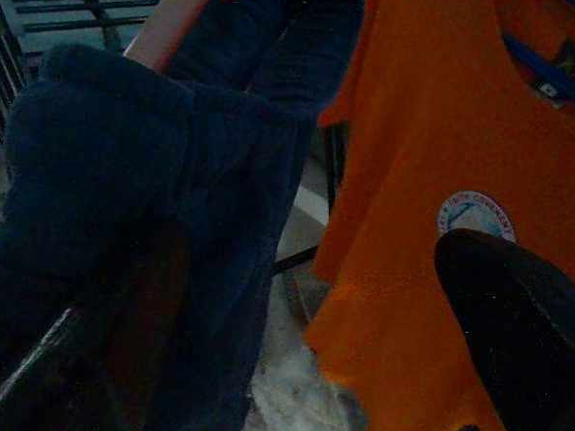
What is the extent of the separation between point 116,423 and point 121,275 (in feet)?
0.079

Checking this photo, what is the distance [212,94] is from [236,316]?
7.1cm

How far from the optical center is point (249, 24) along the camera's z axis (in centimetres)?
17.5

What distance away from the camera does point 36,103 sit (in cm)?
6.9

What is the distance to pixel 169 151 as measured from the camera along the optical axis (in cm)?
8.5

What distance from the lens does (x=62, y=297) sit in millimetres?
67

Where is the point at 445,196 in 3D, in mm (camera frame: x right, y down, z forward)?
(135, -17, 338)

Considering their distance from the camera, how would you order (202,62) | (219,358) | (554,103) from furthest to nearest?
(554,103), (202,62), (219,358)

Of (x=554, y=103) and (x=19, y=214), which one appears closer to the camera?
(x=19, y=214)

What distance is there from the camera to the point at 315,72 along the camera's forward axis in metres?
0.180

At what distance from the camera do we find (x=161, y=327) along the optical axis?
7.7cm

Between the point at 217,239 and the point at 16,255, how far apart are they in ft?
0.193

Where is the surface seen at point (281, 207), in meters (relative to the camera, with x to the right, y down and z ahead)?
(-0.002, -0.003, 0.150)

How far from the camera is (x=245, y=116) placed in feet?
0.363

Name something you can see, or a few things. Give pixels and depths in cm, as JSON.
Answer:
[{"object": "navy garment", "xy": [140, 211], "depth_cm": 8.5}]

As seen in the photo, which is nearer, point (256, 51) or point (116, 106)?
point (116, 106)

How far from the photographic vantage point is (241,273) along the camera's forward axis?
0.432 feet

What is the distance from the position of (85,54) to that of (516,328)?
3.57 inches
